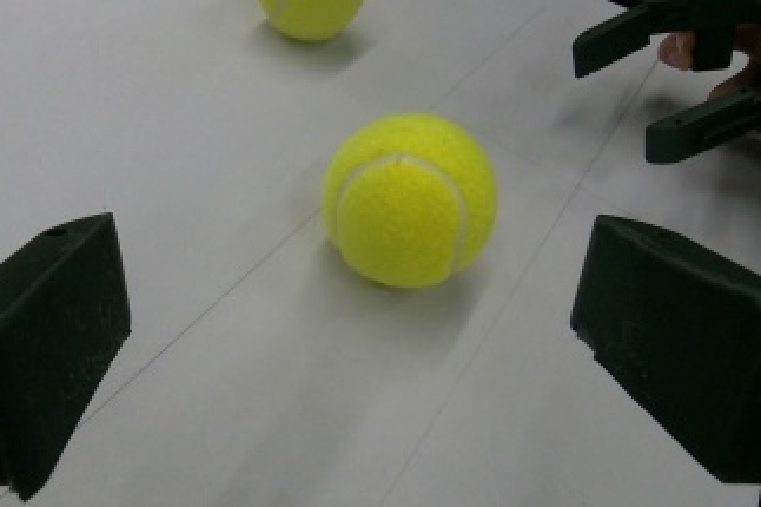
Checking: how far is the tennis ball at pixel column 411, row 199 from my camera right now? Tell me briefly.
Answer: Roughly 169 millimetres.
What's the tennis ball at pixel column 411, row 199's width? Tell me briefly.
Answer: About 61 millimetres across.
